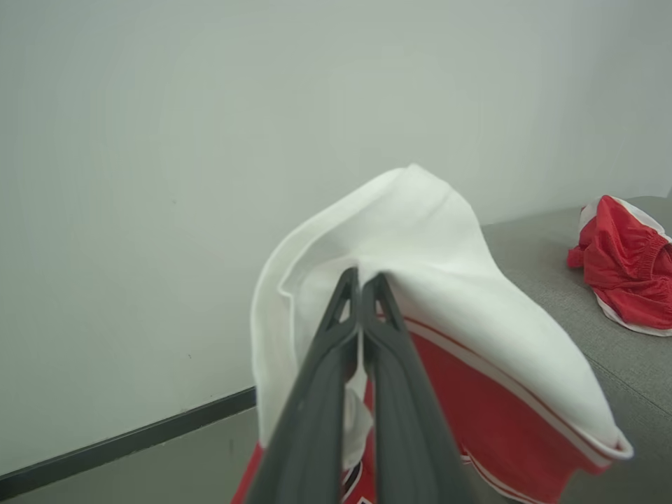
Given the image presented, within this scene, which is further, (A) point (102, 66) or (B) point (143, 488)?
(B) point (143, 488)

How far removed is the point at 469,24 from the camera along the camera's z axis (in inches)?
19.31

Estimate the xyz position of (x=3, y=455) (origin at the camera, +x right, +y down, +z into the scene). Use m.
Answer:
(-0.485, 0.296, 0.478)

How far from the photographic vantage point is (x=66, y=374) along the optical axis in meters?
0.469

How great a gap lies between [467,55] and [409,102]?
0.121 metres

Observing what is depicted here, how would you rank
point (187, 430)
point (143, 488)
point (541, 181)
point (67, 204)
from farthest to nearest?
point (541, 181) > point (187, 430) > point (143, 488) > point (67, 204)

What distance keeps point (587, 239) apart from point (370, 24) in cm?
42.1

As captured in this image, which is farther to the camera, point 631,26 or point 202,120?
point 631,26

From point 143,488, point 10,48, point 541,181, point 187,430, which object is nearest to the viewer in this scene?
point 10,48

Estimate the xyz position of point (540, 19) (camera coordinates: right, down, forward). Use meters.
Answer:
(0.344, -0.393, 0.542)

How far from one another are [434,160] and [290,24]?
320 mm

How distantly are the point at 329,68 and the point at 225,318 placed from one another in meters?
0.397

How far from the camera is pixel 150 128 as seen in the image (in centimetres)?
37.7

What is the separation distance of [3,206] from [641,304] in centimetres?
72.8

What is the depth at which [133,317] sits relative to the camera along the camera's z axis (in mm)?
477

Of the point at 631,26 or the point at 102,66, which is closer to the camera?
the point at 102,66

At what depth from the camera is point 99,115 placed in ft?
1.149

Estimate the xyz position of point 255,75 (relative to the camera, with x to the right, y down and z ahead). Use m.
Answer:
(-0.091, -0.202, 0.399)

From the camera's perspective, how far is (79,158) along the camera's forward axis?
36.0cm

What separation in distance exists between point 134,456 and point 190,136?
516mm

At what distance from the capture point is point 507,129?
64.4 centimetres

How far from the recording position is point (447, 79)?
20.58 inches

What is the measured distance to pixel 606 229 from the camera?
0.425 m
